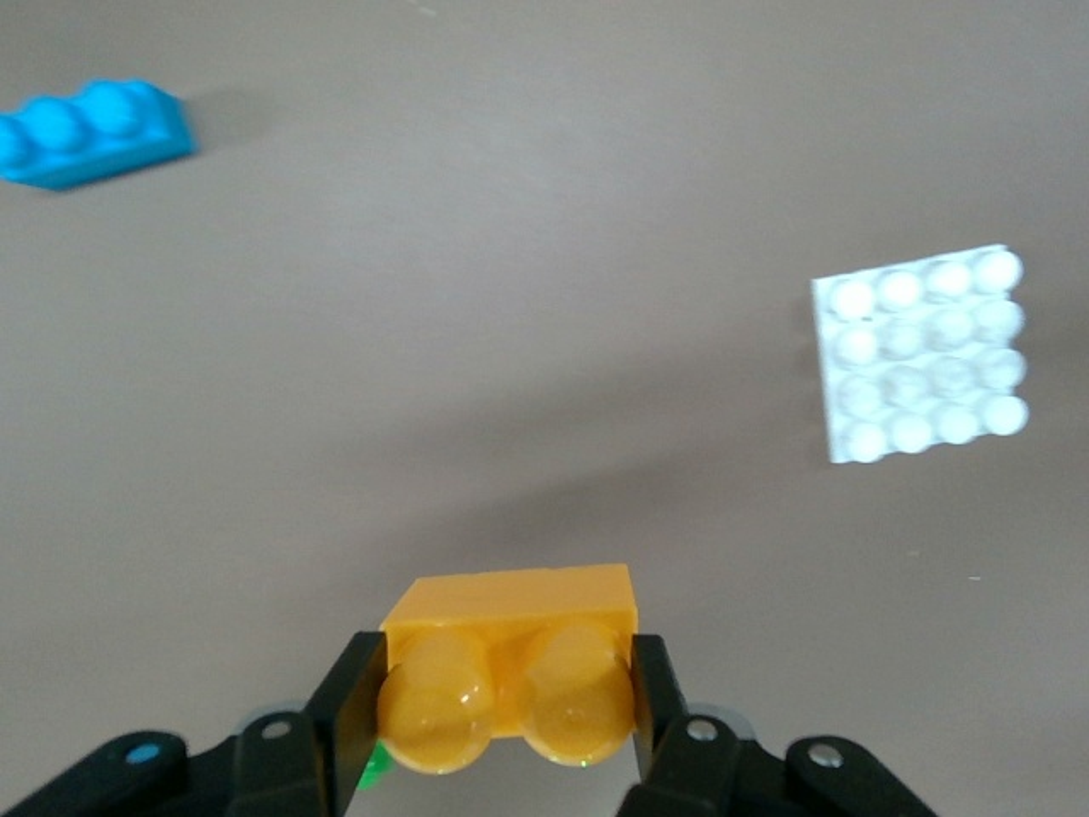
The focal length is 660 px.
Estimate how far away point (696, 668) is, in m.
0.487
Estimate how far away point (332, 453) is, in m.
0.441
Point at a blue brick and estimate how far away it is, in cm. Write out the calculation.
Location: (91, 138)
Endpoints: (79, 90), (104, 179)
Size in the image = √((104 − 79)² + (179 − 90)²) = 92 px
Actual size ≈ 5.0 cm
Depth = focal length × actual size ÷ size in the image = 660 × 5.0 ÷ 92 = 35.9 cm
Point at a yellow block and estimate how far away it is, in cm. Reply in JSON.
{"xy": [507, 669], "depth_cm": 15.6}
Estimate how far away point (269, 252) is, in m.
0.413
